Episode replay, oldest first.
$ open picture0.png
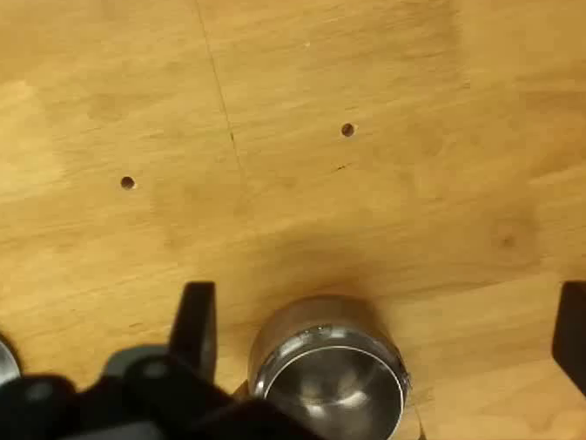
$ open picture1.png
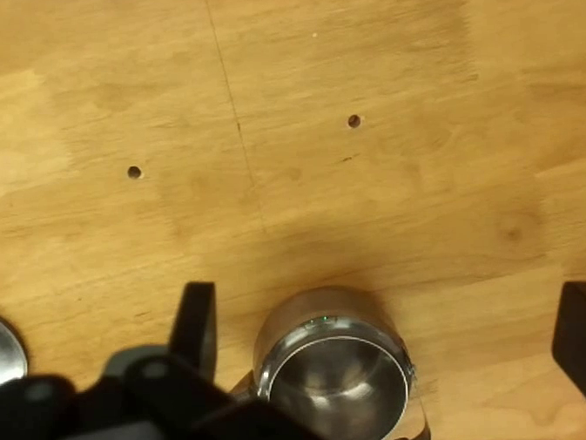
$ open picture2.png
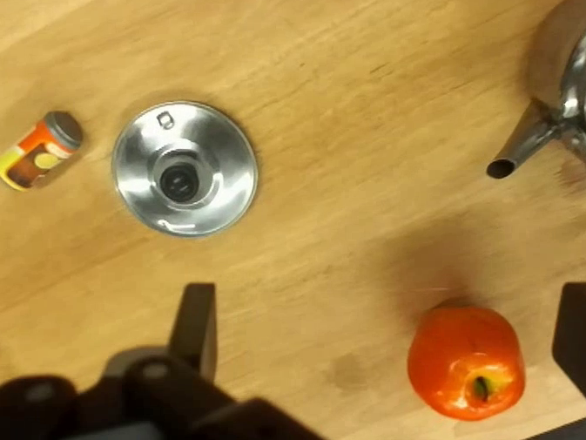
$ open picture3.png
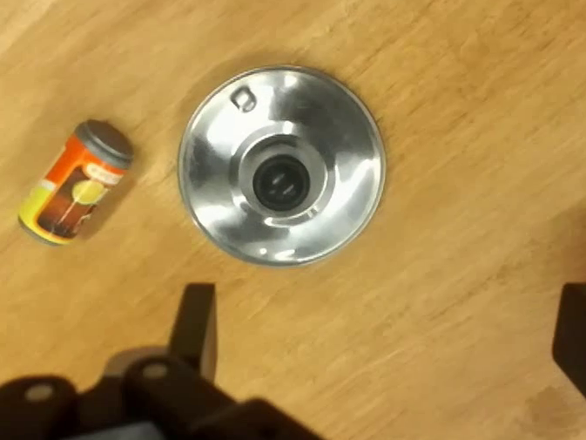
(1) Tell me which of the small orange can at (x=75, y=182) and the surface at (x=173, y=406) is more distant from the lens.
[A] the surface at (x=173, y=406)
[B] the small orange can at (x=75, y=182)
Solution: B
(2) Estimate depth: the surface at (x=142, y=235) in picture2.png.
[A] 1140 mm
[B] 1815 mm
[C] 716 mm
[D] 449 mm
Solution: D
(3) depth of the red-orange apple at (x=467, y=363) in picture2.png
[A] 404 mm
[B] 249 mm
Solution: A
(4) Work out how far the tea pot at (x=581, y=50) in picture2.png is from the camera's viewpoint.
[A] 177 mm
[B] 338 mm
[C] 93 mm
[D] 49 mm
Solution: B
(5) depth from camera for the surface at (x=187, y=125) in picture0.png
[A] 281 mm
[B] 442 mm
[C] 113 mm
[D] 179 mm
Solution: B
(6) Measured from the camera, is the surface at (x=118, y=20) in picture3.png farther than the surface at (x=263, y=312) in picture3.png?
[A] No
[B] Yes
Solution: A
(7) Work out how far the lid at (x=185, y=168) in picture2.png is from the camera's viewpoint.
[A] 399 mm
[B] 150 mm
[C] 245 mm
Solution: A
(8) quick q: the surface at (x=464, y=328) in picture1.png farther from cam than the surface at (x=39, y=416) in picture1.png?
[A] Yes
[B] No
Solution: A
